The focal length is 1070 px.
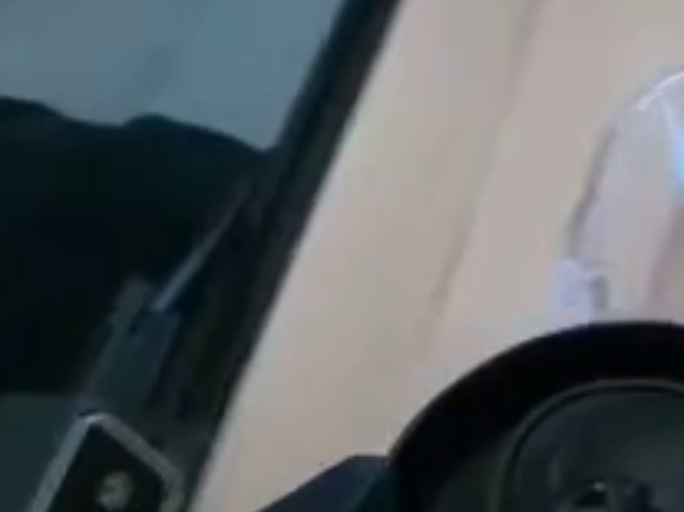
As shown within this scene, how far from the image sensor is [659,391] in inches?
4.14

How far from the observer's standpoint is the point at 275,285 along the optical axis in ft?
1.050

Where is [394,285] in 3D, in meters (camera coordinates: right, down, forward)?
(0.016, 0.008, 0.310)

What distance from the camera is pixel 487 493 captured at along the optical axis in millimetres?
108

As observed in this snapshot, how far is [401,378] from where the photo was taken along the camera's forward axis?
29.3 centimetres

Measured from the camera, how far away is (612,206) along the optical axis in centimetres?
30.4

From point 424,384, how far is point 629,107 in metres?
0.108

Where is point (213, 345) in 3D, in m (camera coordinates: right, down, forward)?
(-0.033, 0.025, 0.312)

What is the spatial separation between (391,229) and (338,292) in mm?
25

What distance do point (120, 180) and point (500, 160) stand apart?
0.115 m

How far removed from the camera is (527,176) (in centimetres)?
31.8

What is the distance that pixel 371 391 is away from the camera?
293 mm

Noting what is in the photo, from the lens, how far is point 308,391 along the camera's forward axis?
11.78 inches

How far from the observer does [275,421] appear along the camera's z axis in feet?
0.974

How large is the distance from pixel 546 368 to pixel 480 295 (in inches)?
7.33

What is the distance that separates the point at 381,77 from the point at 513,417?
253 millimetres

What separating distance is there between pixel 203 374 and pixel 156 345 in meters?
0.015

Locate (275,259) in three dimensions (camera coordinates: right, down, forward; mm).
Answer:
(-17, 1, 325)
